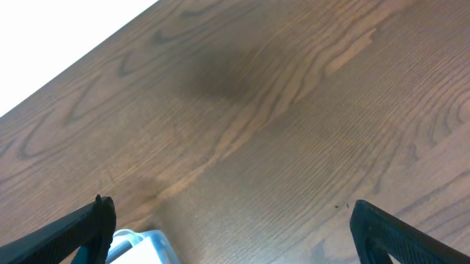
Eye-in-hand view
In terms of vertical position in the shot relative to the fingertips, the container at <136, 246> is further down.
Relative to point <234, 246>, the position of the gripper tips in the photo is higher.
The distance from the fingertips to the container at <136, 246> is 31.0 cm.
